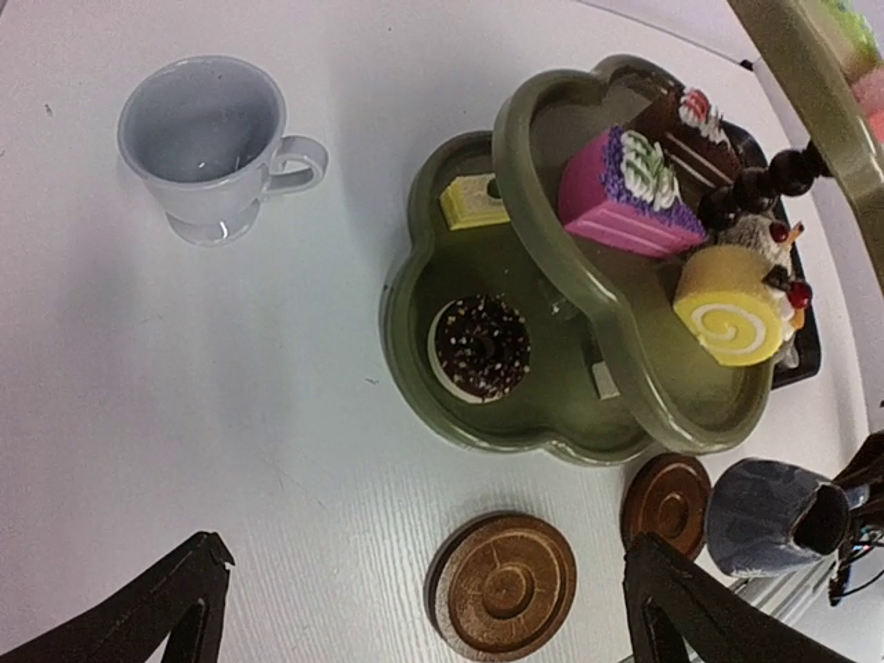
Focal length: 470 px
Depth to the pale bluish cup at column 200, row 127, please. approximately 24.0 centimetres
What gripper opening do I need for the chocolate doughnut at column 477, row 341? approximately 6.5 centimetres
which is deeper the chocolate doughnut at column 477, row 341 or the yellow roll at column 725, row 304 the chocolate doughnut
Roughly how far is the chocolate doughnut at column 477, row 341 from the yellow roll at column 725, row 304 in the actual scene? approximately 14.7 centimetres
